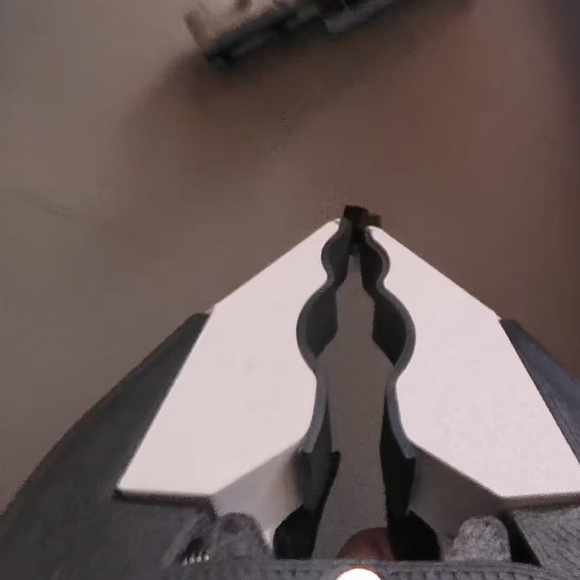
whats closer to the camera the spot at (125,496) or the spot at (119,123)
spot at (125,496)

does the camera sit more than 40 centimeters from the spot at (483,155)
No

From the spot at (538,419), how far is the spot at (154,415), in centimetres? A rough figure will do.
6

Tell me the distance from the viewpoint to the spot at (154,415). Answer in centimetres. A rough figure will do.
8

Measure how far the spot at (167,492) and the spot at (119,123) are from each other. Answer in centimetres. A rough figure will do.
18

